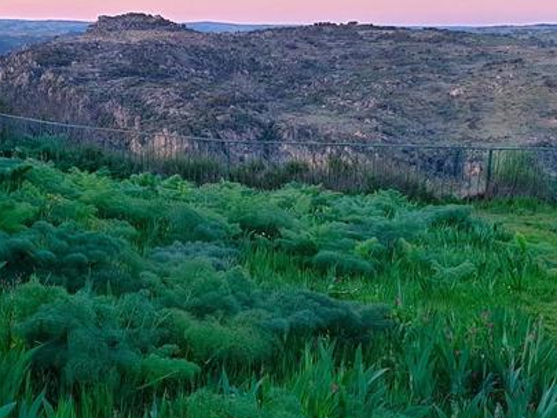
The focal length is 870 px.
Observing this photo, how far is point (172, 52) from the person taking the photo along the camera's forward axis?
44453mm

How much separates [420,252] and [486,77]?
3606 cm

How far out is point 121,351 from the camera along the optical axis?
405 centimetres

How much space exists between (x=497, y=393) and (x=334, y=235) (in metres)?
4.15

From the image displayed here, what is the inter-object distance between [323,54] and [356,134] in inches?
814

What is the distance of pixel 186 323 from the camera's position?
183 inches

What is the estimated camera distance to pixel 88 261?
576cm

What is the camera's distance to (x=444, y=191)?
57.1ft

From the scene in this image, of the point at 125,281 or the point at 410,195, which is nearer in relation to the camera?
the point at 125,281

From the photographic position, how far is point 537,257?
9.62 m

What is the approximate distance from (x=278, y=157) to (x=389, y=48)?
112 ft

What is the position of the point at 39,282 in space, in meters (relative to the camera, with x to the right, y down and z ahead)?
(-1.37, 0.42, 4.91)

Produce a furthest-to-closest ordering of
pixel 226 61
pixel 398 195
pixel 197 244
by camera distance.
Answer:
1. pixel 226 61
2. pixel 398 195
3. pixel 197 244

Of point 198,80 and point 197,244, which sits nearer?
point 197,244

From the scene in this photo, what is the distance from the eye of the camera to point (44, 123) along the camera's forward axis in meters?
20.8

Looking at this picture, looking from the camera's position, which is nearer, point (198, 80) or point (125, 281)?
point (125, 281)

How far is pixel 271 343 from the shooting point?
4786 millimetres

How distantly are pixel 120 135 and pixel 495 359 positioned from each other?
51.6ft

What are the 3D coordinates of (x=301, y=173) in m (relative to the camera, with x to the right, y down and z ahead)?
(0.48, -0.72, 17.84)

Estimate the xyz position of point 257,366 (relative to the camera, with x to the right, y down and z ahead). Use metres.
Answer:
(-0.11, 0.84, 4.64)

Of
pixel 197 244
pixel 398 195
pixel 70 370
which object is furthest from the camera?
pixel 398 195

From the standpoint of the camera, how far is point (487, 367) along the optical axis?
15.6 ft

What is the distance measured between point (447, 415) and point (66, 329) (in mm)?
1858
